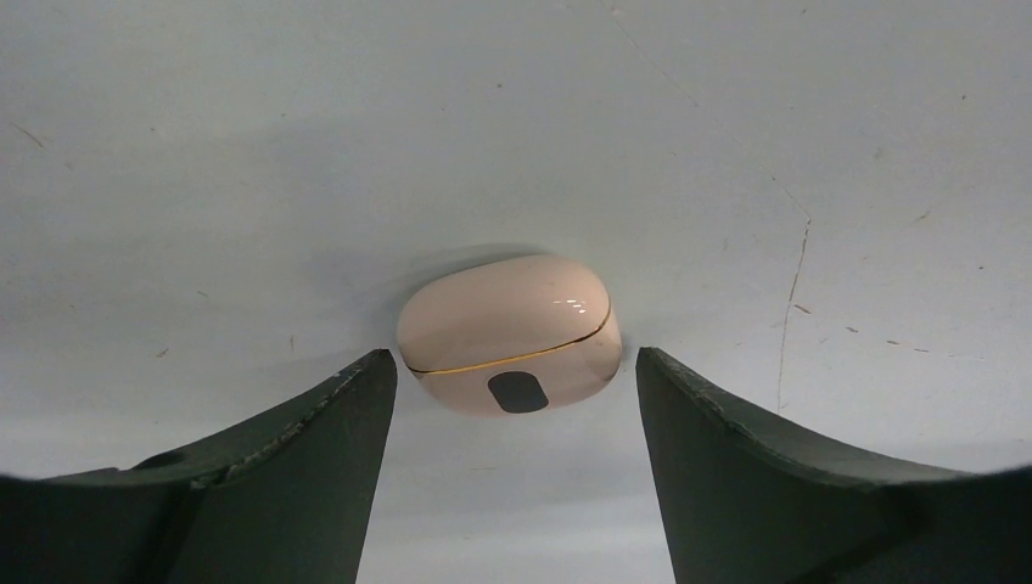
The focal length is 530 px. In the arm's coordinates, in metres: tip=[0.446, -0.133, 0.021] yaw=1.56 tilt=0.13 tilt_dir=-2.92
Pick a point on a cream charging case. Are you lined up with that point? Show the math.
Cream charging case: pixel (510, 347)
Going straight down, the gripper lands at: (514, 359)
Gap right in the image ≈ 0.000 m
Gap up in the image ≈ 0.021 m
Image right, in the arm's axes = (cos(yaw), sin(yaw)) = (cos(1.56), sin(1.56)) = (0.011, 1.000)
Image up, in the arm's axes = (-sin(yaw), cos(yaw)) = (-1.000, 0.011)
Move = gap right × image right + gap up × image up = 0.000 × (0.011, 1.000) + 0.021 × (-1.000, 0.011) = (-0.021, 0.000) m
Target = tip + move = (0.446, -0.133) + (-0.021, 0.000) = (0.425, -0.133) m
Distance to move = √((-0.021)² + 0.000²) = 0.021 m
Lined up (within 0.02 m)? 0.021 ≥ 0.02, so no
